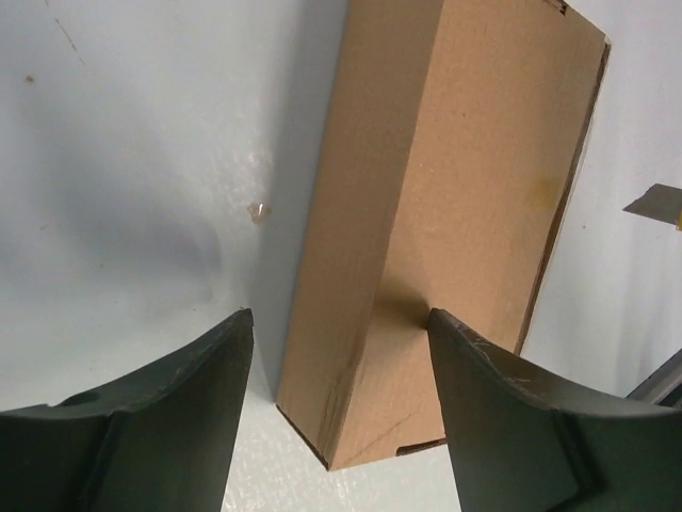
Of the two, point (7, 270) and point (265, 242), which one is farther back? point (265, 242)
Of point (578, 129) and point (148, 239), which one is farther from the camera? point (578, 129)
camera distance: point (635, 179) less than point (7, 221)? no
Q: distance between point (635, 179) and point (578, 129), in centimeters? 17.9 centimetres
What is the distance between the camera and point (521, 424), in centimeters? 7.2 centimetres
